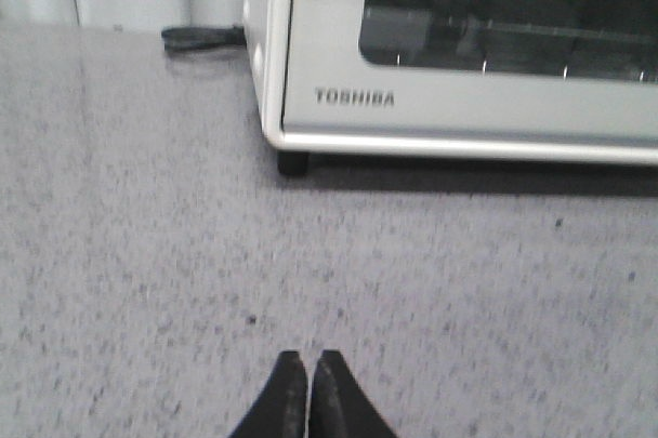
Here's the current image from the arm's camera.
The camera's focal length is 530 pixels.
Prompt: relative position of the oven at <452, 97> wrt fingertips in gripper coords
Give it in millimetres. Tell me briefly.
Response: Go 74 mm right, 43 mm up and 179 mm forward.

